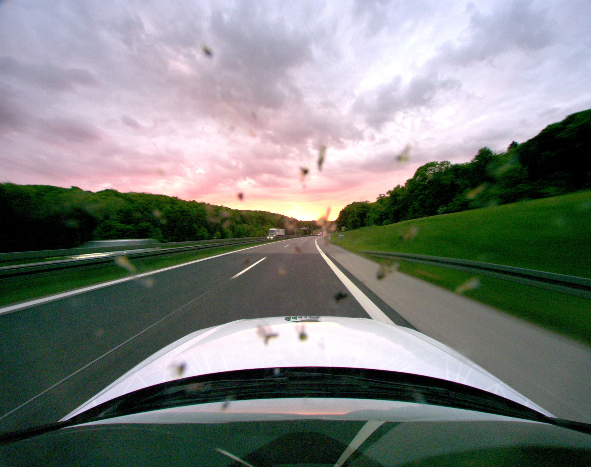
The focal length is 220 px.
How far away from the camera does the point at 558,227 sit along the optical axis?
23.5ft

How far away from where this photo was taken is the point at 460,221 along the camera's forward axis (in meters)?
12.2

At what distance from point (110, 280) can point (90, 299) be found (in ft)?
7.94

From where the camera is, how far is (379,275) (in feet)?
26.2

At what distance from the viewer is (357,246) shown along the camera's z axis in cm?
1982

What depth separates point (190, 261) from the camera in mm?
13042

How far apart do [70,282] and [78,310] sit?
3491 mm

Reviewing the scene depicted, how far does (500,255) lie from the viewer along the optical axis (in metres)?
7.74

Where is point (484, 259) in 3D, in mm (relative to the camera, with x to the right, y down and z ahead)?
(6652, 957, 7949)

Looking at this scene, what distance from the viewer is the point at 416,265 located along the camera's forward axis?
8.13m

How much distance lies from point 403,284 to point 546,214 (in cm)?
673

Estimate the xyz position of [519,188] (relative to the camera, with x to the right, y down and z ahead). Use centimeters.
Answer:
(5972, -1186, 6014)

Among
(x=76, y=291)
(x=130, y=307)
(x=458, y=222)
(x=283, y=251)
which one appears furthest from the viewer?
(x=283, y=251)

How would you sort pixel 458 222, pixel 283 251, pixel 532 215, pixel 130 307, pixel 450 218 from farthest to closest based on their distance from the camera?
1. pixel 283 251
2. pixel 450 218
3. pixel 458 222
4. pixel 532 215
5. pixel 130 307

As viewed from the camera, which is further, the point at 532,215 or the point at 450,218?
the point at 450,218

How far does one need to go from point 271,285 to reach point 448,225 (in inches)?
460

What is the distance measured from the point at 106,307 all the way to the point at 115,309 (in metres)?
0.31

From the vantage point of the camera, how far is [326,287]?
20.9ft

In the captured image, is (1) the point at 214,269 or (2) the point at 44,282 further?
(1) the point at 214,269

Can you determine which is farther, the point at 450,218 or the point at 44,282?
the point at 450,218

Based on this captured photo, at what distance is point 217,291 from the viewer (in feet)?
20.5

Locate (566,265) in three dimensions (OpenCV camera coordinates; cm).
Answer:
(686, 84, 568)

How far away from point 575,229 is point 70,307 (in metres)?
13.7
